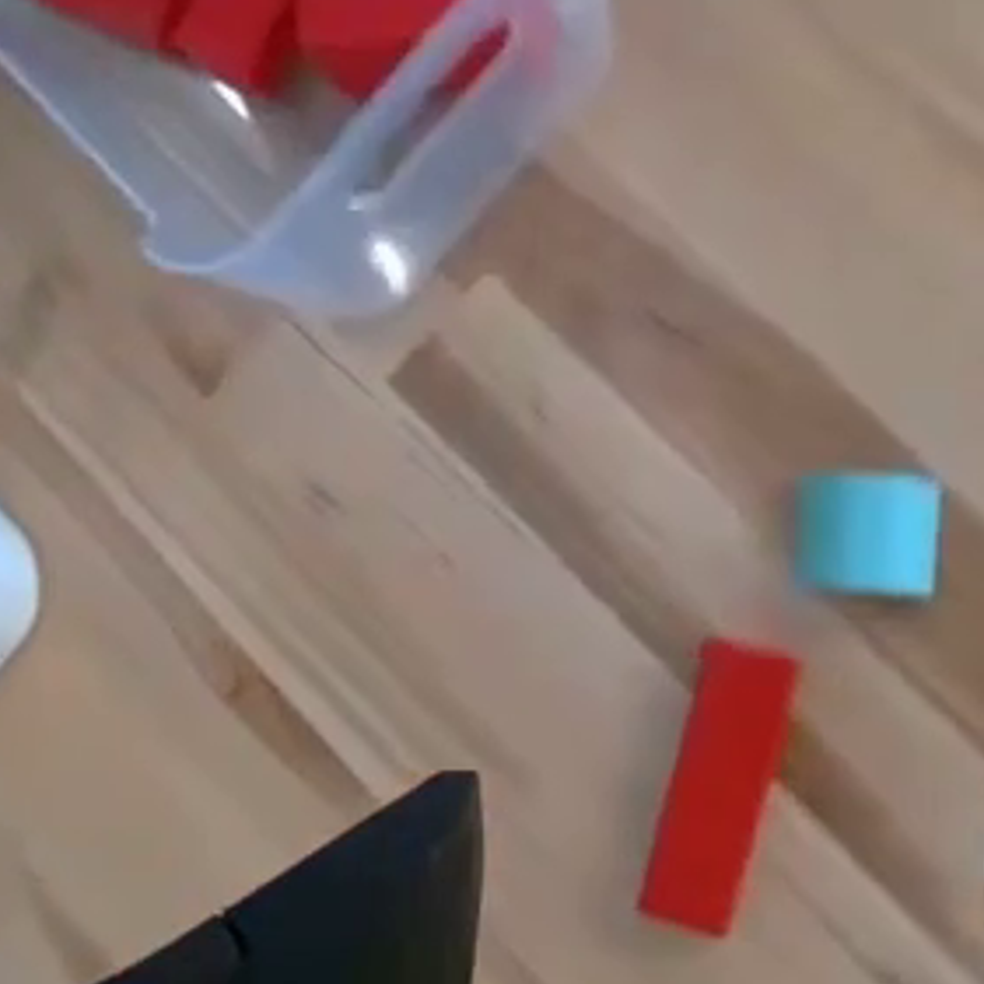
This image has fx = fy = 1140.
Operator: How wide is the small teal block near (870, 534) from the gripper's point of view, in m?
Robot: 0.038 m
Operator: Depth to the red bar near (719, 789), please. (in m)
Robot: 0.301 m
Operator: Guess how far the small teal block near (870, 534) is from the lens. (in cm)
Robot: 29.1 cm
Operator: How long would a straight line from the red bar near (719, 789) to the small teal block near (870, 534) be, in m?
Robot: 0.077 m
